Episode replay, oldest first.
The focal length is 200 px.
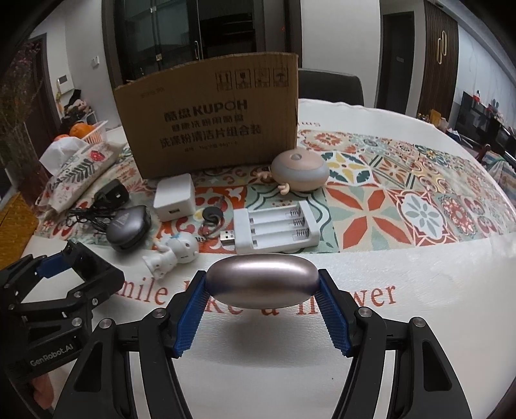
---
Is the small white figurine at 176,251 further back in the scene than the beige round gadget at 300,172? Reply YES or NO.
NO
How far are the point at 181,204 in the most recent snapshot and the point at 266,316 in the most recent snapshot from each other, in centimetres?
13.8 centimeters
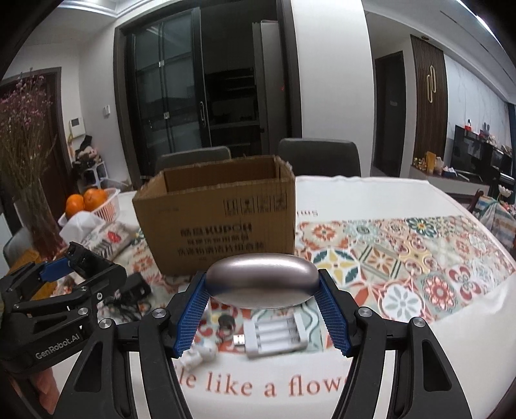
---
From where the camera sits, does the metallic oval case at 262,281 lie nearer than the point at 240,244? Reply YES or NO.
YES
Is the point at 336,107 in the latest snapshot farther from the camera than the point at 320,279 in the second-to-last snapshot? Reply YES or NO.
YES
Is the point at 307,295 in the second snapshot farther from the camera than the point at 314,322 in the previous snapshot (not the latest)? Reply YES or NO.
NO
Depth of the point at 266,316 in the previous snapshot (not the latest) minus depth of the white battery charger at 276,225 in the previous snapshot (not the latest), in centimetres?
-4.9 centimeters
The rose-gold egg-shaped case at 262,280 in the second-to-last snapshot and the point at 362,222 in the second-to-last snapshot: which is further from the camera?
the point at 362,222 in the second-to-last snapshot
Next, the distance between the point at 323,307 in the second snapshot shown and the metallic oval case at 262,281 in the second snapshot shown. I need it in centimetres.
3.4 centimeters
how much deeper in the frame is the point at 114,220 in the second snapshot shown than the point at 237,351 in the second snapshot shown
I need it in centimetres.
31.9 centimeters
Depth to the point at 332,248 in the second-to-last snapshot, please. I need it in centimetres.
17.1 centimeters
